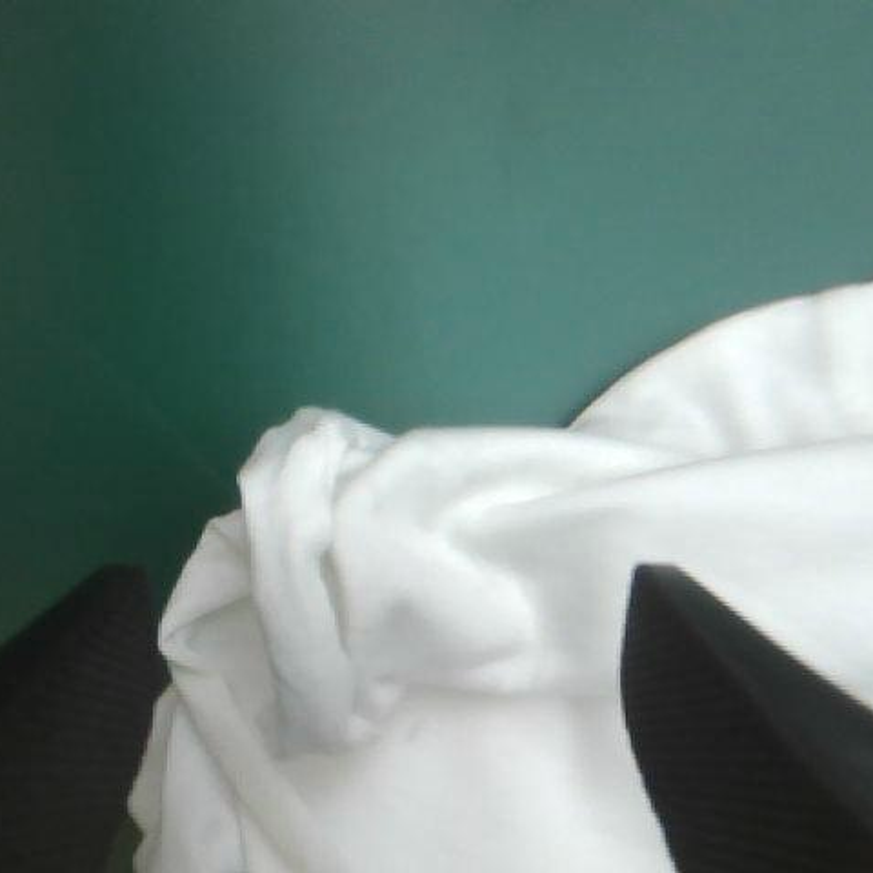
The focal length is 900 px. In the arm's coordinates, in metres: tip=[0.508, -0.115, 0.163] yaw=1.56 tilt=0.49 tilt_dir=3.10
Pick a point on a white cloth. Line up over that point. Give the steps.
White cloth: at (391, 635)
Going straight down, the gripper lands at: (391, 581)
Offset right in the picture ≈ 0.000 m
Offset up in the picture ≈ -0.012 m
Picture right, in the arm's axes = (cos(yaw), sin(yaw)) = (cos(1.56), sin(1.56)) = (0.011, 1.000)
Picture up, in the arm's axes = (-sin(yaw), cos(yaw)) = (-1.000, 0.011)
Move = offset right * picture right + offset up * picture up = 0.000 * (0.011, 1.000) + (-0.012) * (-1.000, 0.011) = (0.012, 0.000) m
Target = tip + move = (0.508, -0.115) + (0.012, 0.000) = (0.520, -0.115) m
Length of the move = sqrt(0.012^2 + 0.000^2) = 0.012 m
Already lined up (within 0.02 m)? 0.012 < 0.02, so yes
